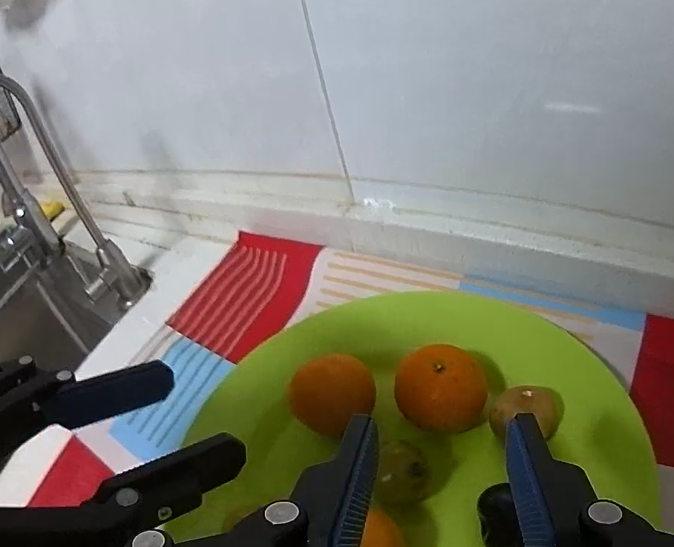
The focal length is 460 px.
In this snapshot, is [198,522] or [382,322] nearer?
[198,522]

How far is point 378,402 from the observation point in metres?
0.215

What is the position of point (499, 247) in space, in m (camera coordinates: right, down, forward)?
(0.085, -0.014, 0.230)

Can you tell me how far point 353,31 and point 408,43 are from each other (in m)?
0.031

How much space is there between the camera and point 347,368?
0.200 meters

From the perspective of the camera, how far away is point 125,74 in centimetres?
34.7

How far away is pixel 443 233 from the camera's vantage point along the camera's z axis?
0.248 meters

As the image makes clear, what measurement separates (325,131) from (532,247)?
0.138m

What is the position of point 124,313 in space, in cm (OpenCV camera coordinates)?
(-19.8, 3.3, 38.8)

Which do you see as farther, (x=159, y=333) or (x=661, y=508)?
(x=159, y=333)

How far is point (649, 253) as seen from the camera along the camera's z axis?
0.185 meters

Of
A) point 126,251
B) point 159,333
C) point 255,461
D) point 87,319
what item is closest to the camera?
point 255,461

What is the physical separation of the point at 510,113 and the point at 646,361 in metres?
0.136

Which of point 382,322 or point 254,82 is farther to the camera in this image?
point 254,82

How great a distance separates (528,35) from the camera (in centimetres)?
16.3

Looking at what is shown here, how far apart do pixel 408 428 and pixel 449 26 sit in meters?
0.186

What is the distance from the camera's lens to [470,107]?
0.667ft

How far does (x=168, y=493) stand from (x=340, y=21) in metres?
0.218

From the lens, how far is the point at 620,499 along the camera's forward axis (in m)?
0.132

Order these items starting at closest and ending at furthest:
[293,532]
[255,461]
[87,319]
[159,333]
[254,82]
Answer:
[293,532] < [255,461] < [254,82] < [159,333] < [87,319]

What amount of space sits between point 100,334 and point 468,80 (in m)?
0.361

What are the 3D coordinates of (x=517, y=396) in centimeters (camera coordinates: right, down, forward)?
(7.2, 5.0, 17.1)

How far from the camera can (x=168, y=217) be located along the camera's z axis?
16.86 inches
